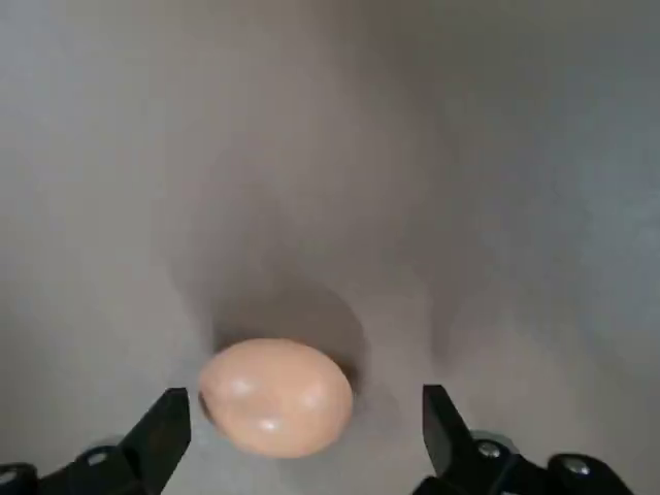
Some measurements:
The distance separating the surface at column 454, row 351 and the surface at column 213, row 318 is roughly 10.5 centimeters.
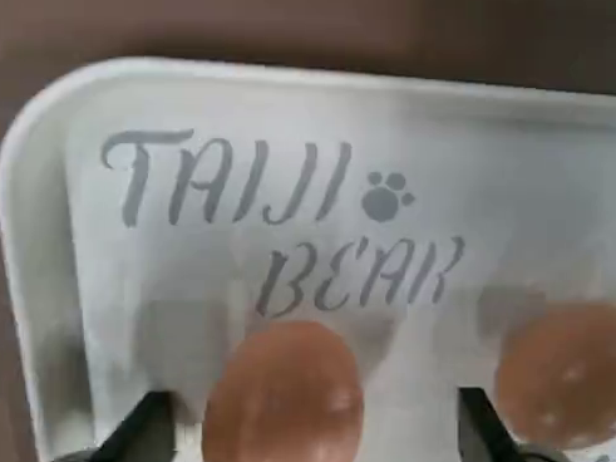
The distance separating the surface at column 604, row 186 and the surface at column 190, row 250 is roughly 13.8 centimeters.
